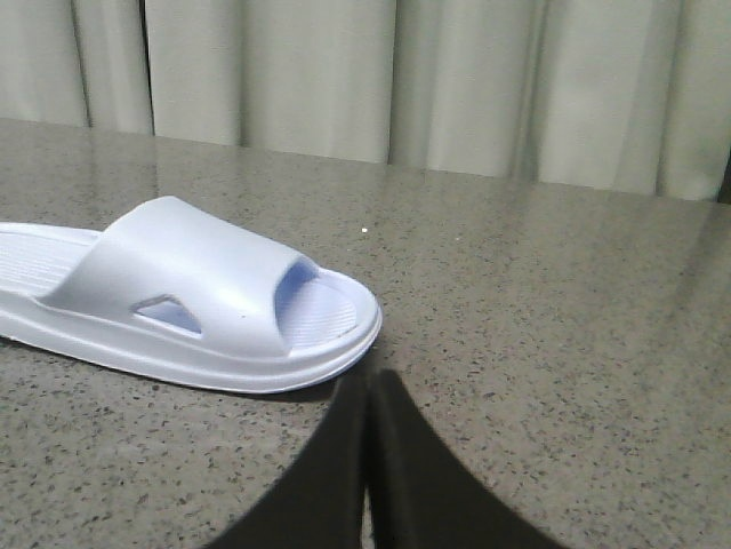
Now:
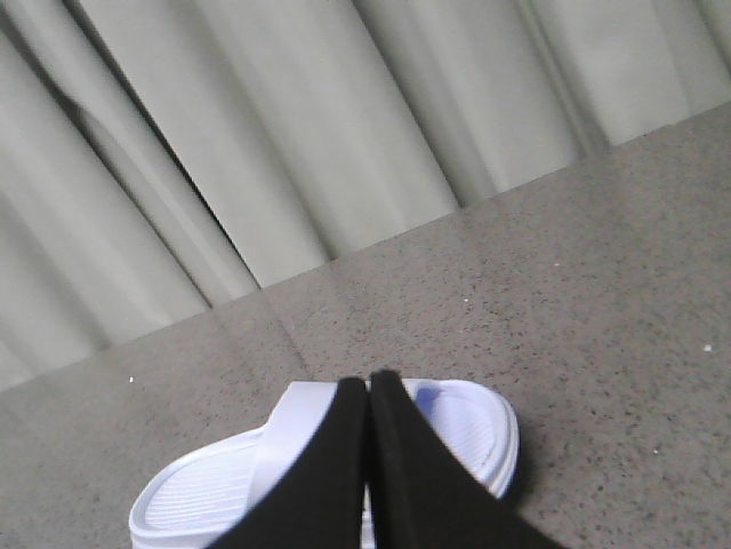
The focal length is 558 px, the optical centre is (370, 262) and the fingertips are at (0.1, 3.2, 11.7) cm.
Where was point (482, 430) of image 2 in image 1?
[345, 317]
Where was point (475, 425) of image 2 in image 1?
[338, 312]
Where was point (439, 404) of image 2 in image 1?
[307, 287]
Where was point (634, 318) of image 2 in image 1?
[507, 301]
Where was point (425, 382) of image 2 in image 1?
[306, 261]
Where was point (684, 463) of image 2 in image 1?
[508, 413]
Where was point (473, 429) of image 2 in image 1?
[335, 315]
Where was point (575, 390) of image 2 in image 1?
[435, 330]
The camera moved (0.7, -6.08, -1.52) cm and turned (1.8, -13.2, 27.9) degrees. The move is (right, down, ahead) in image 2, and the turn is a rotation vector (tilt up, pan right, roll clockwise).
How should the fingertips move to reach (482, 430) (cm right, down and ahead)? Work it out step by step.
Same point in image 1: (345, 317)
Lens distortion: small
With the camera's turn undone = (345, 317) rotated by (-1.8, 13.2, -27.9) degrees = (504, 310)
Disparity in y = 310 - 430 = -120 px
Pixels from centre = 310 - 262 = 48 px
Depth = (focal length * move down - pixels from centre * move ahead) / disparity = (558 * (-6.08) - 48 * (-1.52)) / (-120) = (-3392.64 - (-72.96)) / (-120) = -3319.68 / (-120) = 27.7 cm
Right of the camera = (x - centre x) * depth / focal length = (482 - 370) * 27.7 / 558 = 5.6 cm
Down from the camera = (y - centre y) * depth / focal length = (430 - 262) * 27.7 / 558 = 8.3 cm
From the fingertips = (right, down, depth) - fingertips = (5.6, 8.3, 27.7) - (0.1, 3.2, 11.7) = (5.5, 5.1, 16.0) cm
Between the fingers? no
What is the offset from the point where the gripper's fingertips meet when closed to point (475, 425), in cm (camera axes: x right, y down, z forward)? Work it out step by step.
Same point in image 1: (338, 312)
Lens distortion: small
With the camera's turn undone = (338, 312) rotated by (-1.8, 13.2, -27.9) degrees = (495, 308)
Disparity in y = 308 - 425 = -117 px
Pixels from centre = 308 - 262 = 46 px
Depth = (focal length * move down - pixels from centre * move ahead) / disparity = (558 * (-6.08) - 46 * (-1.52)) / (-117) = (-3392.64 - (-69.92)) / (-117) = -3322.72 / (-117) = 28.4 cm
Right of the camera = (x - centre x) * depth / focal length = (475 - 370) * 28.4 / 558 = 5.3 cm
Down from the camera = (y - centre y) * depth / focal length = (425 - 262) * 28.4 / 558 = 8.3 cm
From the fingertips = (right, down, depth) - fingertips = (5.3, 8.3, 28.4) - (0.1, 3.2, 11.7) = (5.2, 5.1, 16.7) cm
Between the fingers? no
